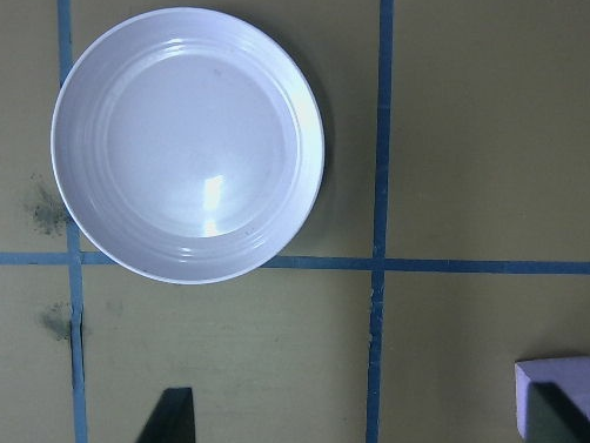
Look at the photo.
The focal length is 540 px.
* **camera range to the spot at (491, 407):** 16.9 in
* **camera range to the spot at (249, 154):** 15.8 in
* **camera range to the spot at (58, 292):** 17.2 in
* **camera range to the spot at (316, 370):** 17.1 in
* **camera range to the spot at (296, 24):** 15.1 in
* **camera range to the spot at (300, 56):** 15.2 in
